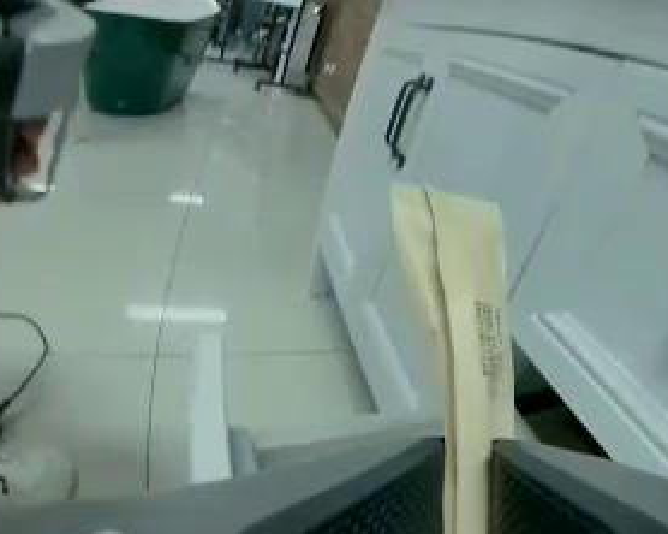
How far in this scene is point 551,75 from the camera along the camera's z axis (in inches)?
8.92

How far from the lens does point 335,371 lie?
748 mm

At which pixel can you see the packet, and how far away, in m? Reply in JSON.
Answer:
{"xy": [460, 352], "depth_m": 0.105}

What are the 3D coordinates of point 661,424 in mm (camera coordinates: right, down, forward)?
(168, 90, 132)

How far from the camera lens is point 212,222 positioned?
114.5cm

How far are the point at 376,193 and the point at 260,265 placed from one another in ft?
1.740

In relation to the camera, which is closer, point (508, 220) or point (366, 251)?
point (508, 220)

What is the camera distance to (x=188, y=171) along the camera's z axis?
139.7cm

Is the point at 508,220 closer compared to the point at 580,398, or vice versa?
the point at 580,398

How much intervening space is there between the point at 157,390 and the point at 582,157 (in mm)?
725

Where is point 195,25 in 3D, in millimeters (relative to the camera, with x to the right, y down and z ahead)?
(-810, -1246, 1809)

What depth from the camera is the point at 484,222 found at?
125 millimetres

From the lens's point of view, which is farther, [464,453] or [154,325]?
[154,325]

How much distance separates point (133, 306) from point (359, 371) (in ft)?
1.651

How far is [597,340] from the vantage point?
0.602 ft

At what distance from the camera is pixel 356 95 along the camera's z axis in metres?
0.723

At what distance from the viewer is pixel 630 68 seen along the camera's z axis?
15.7 centimetres

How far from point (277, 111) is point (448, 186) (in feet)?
7.838
